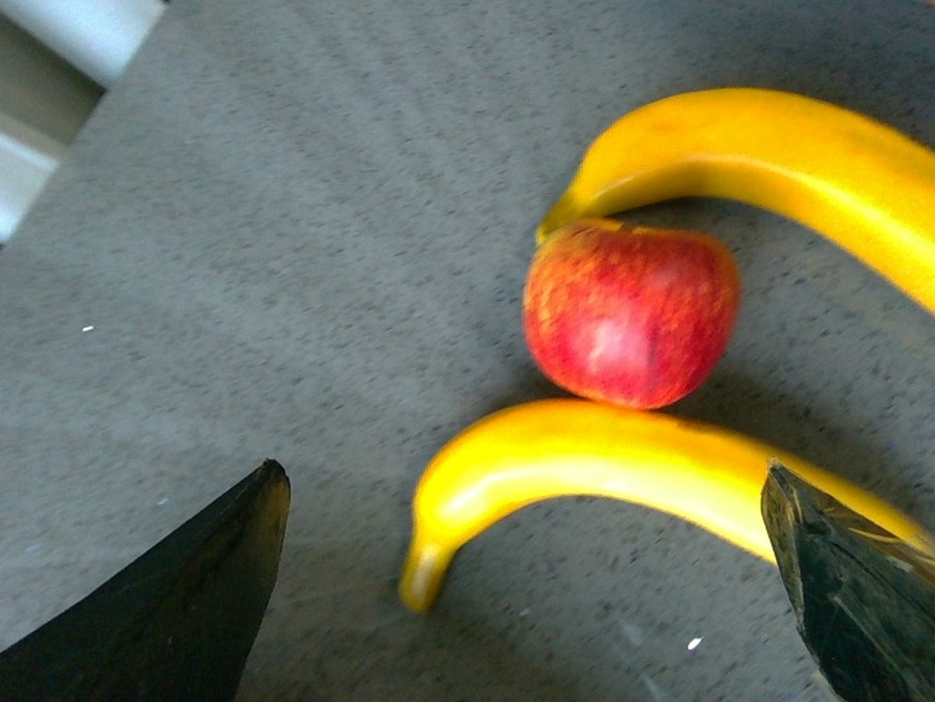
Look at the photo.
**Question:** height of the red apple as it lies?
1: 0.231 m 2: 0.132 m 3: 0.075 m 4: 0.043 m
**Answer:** 3

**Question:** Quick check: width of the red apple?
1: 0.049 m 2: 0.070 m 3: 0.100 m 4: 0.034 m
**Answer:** 2

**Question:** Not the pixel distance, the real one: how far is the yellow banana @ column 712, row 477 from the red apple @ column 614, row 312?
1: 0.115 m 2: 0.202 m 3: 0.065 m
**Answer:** 3

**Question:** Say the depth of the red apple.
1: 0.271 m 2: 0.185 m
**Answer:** 2

